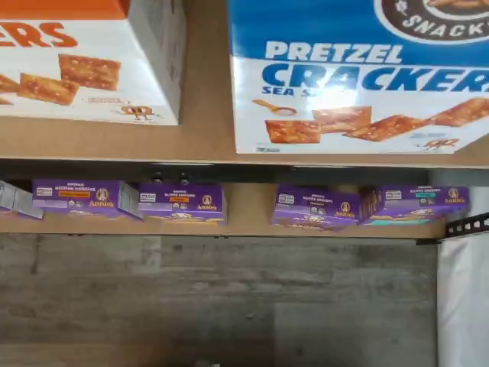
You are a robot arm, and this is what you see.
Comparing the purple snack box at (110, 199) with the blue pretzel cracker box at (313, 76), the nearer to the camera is the blue pretzel cracker box.
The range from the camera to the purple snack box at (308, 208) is 0.754 metres.
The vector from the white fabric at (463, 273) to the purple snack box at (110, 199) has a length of 0.699 metres.
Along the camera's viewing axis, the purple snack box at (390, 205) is 0.761 metres out.
